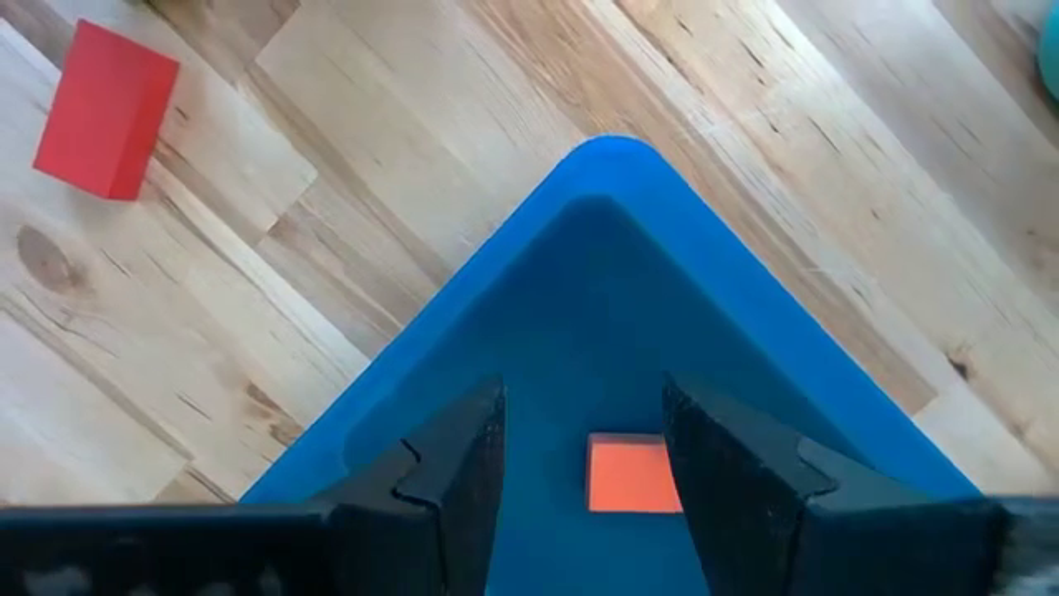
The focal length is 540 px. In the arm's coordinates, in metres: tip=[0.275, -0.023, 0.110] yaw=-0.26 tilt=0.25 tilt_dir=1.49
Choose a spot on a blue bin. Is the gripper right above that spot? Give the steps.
Blue bin: at (613, 298)
Going straight down, the gripper lands at: (578, 309)
Gap right in the picture ≈ 0.015 m
Gap up in the picture ≈ 0.005 m
Picture right, in the arm's axes = (cos(yaw), sin(yaw)) = (cos(-0.26), sin(-0.26)) = (0.966, -0.257)
Picture up, in the arm's axes = (-sin(yaw), cos(yaw)) = (0.257, 0.966)
Move = gap right · picture right + gap up · picture up = 0.015 · (0.966, -0.257) + 0.005 · (0.257, 0.966) = (0.016, 0.001) m
New position = tip + move = (0.275, -0.023) + (0.016, 0.001) = (0.291, -0.022) m
Length of the move = √(0.016² + 0.001²) = 0.016 m
Lined up (within 0.02 m)? 0.016 < 0.02, so yes
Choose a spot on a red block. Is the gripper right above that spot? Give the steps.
Red block: at (108, 110)
Going straight down, the gripper lands at: (578, 309)
Gap right in the picture ≈ -0.182 m
Gap up in the picture ≈ 0.081 m
Picture right, in the arm's axes = (cos(yaw), sin(yaw)) = (cos(-0.26), sin(-0.26)) = (0.966, -0.257)
Picture up, in the arm's axes = (-sin(yaw), cos(yaw)) = (0.257, 0.966)
Move = gap right · picture right + gap up · picture up = -0.182 · (0.966, -0.257) + 0.081 · (0.257, 0.966) = (-0.155, 0.125) m
New position = tip + move = (0.275, -0.023) + (-0.155, 0.125) = (0.120, 0.102) m
Length of the move = √((-0.155)² + 0.125²) = 0.199 m
Lined up (within 0.02 m)? 0.199 ≥ 0.02, so no
